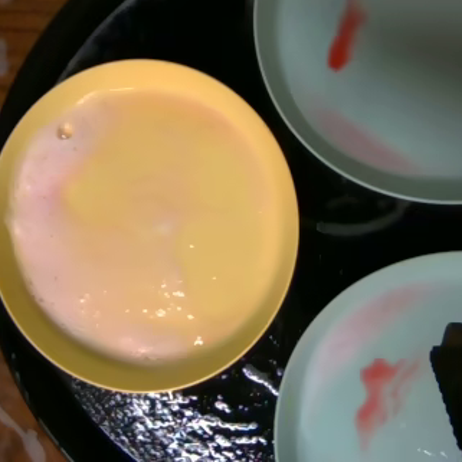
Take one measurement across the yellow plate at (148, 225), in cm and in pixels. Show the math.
True size ≈ 18.3 cm
Edges: (142, 61), (142, 390)
Size in pixels = 390 − 61 = 329 px
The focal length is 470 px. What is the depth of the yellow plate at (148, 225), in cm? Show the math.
Distance = focal length × true size / size in pixels = 470 × 18.3 / 329 = 26.1 cm
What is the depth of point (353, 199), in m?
0.244
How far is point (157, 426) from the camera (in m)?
0.269
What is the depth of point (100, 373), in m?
0.266
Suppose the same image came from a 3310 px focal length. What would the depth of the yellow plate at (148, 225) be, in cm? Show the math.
Distance = focal length × true size / size in pixels = 3310 × 18.3 / 329 = 184.1 cm
